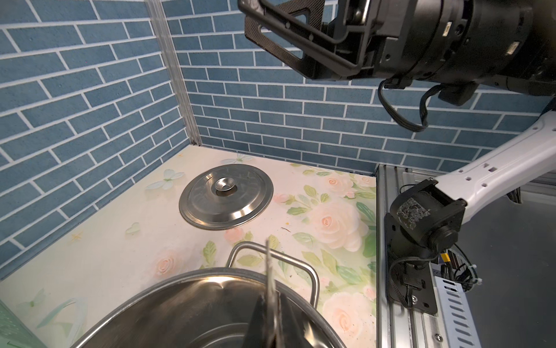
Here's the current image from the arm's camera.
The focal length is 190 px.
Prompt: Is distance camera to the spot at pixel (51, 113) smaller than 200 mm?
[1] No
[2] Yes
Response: [1] No

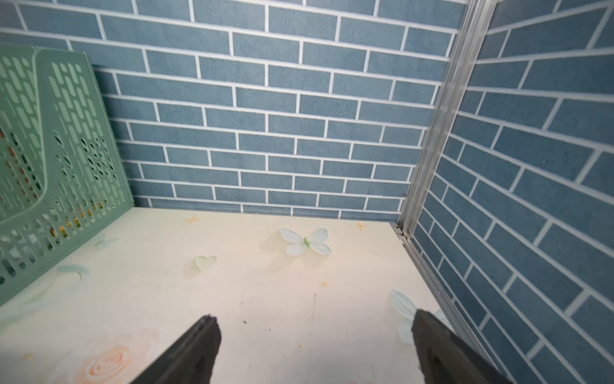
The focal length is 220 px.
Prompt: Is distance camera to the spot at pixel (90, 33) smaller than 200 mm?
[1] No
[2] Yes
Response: [1] No

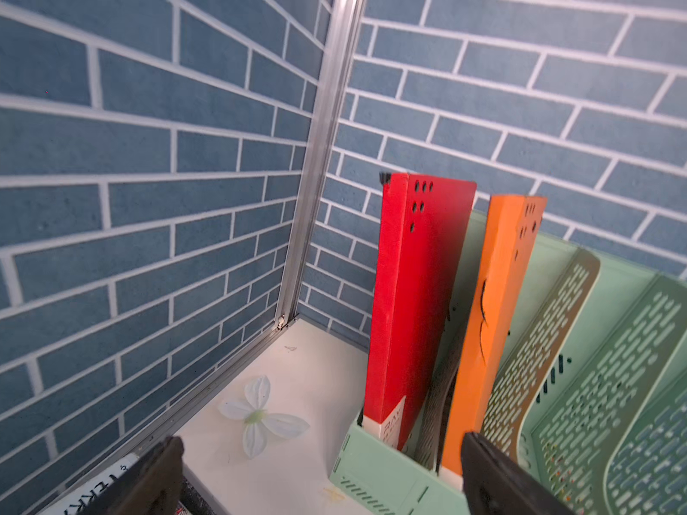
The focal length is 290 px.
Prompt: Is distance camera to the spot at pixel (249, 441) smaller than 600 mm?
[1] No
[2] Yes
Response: [2] Yes

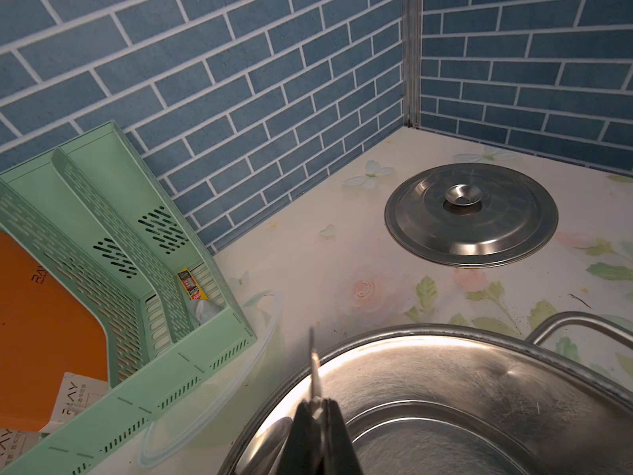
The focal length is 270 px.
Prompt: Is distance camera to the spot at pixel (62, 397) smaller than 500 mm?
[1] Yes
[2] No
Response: [1] Yes

